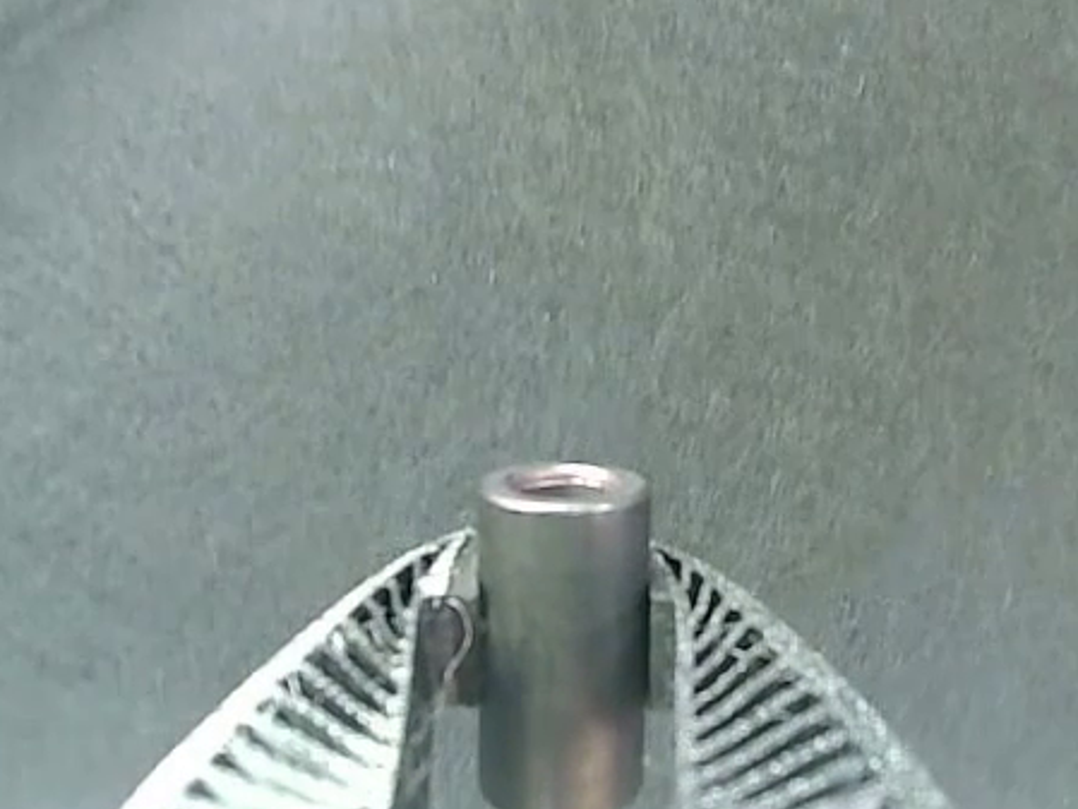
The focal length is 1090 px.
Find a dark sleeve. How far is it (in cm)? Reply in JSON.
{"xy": [563, 656], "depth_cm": 11.8}
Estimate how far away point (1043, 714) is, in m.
0.208
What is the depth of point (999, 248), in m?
0.255
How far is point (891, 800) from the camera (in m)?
0.089
